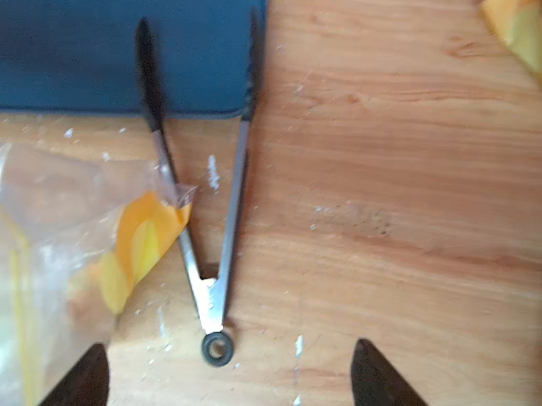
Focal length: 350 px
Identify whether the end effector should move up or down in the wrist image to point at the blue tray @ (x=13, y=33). Up
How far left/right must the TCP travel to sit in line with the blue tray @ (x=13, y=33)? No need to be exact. Left: 22 cm
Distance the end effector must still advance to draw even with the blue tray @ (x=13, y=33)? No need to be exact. 30 cm
